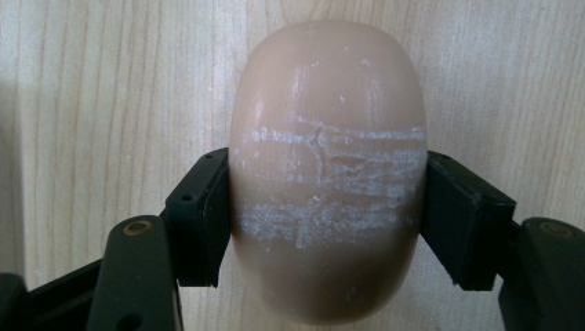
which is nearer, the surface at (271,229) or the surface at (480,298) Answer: The surface at (271,229) is nearer the lens.
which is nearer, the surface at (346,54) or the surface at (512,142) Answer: The surface at (346,54) is nearer the lens.
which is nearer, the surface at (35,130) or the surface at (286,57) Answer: The surface at (286,57) is nearer the lens.
